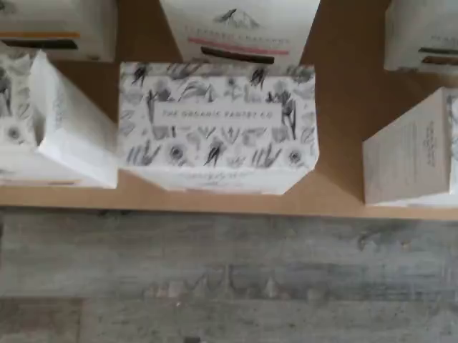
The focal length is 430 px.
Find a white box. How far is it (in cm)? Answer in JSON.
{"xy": [213, 128], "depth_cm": 25.8}
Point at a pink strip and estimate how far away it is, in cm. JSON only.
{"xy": [231, 48], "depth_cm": 39.3}
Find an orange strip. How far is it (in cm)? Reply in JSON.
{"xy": [3, 35], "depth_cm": 39.6}
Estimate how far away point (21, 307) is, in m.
0.491
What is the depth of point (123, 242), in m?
0.501
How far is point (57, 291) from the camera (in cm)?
49.3
